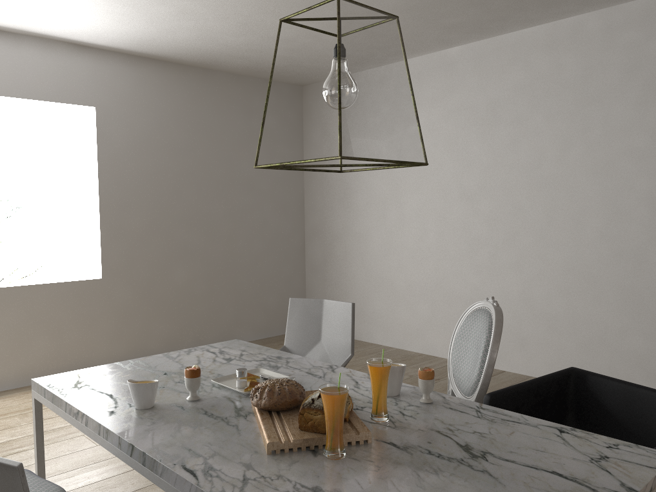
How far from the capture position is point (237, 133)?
5034 millimetres

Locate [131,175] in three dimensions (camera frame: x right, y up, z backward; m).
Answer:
(-1.51, 0.54, -4.38)

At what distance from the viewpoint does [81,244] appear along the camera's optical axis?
4.54 metres

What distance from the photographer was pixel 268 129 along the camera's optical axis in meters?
5.26

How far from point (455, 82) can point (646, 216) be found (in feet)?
5.48

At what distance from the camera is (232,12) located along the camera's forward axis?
3.47 meters

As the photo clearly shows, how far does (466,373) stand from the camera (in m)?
2.12

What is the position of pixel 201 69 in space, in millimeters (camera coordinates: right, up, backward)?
(-1054, 1468, -4767)

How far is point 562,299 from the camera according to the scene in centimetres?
377

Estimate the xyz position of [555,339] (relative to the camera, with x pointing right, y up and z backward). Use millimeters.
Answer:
(1517, -625, -3823)

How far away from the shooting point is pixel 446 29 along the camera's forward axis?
3.86 metres

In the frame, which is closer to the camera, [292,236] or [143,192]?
[143,192]

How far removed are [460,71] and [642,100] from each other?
131 centimetres

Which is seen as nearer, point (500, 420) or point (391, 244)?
point (500, 420)

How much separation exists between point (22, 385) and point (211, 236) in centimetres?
180

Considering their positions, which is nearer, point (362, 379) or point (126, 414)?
point (126, 414)

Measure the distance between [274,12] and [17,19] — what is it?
1602 millimetres

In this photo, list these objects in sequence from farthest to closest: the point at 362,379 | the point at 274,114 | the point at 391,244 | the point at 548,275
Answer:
the point at 274,114
the point at 391,244
the point at 548,275
the point at 362,379

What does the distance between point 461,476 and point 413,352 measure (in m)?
3.49

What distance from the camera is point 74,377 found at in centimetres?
203

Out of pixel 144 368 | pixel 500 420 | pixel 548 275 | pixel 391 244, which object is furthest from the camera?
pixel 391 244

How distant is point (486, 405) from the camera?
1.68 meters

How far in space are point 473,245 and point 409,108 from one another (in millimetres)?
3009
